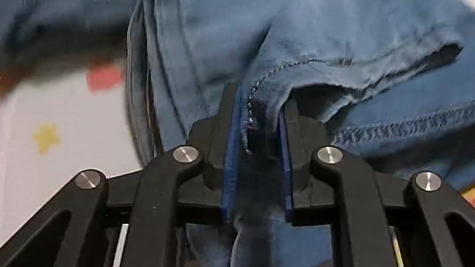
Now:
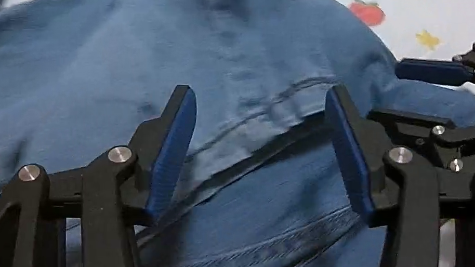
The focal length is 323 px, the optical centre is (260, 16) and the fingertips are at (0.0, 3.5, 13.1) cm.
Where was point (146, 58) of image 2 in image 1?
[332, 4]
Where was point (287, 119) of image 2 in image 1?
[431, 46]
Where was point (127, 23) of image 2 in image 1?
out of view
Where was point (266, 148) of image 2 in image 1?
[418, 64]
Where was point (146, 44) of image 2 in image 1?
out of view
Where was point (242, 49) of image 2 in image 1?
[396, 4]
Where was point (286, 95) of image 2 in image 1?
[430, 31]
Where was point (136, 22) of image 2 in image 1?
out of view
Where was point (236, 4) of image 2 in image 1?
out of view
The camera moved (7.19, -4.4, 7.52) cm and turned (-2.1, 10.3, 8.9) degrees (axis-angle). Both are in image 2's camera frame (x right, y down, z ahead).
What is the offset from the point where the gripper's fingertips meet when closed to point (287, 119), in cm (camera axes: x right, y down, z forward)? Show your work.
Match in image 1: (431, 46)
Lens distortion: large, but it has little effect on this depth
Without the rotation = (431, 46) rotated by (2.1, -10.3, -8.9) degrees = (364, 12)
Parallax in y = 12 - 119 = -107 px
Pixels from centre = 12 - 16 = -4 px
Depth = (focal length · move down - pixels from centre · move ahead) / parallax = (323 · (-4.4) - (-4) · 7.52) / (-107) = (-1421.2 - (-30.08)) / (-107) = -1391.12 / (-107) = 13.0 cm
Right of the camera ≈ 1.1 cm
Down from the camera ≈ 4.3 cm
From the fingertips = (right, down, depth) - fingertips = (1.1, 4.3, 13.0) - (0.0, 3.5, 13.1) = (1.1, 0.8, -0.1) cm
If I closed now, would that point be between the fingertips? yes
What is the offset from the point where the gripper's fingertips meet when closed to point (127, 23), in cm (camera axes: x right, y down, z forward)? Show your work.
Match in image 1: out of view, so can't triangulate
Depth ≈ 15.8 cm
Right of the camera ≈ -6.9 cm
Down from the camera ≈ 0.4 cm
From the fingertips = (right, down, depth) - fingertips = (-6.9, 0.4, 15.8) - (0.0, 3.5, 13.1) = (-6.9, -3.1, 2.7) cm
If I closed now, would that point be between the fingertips? no
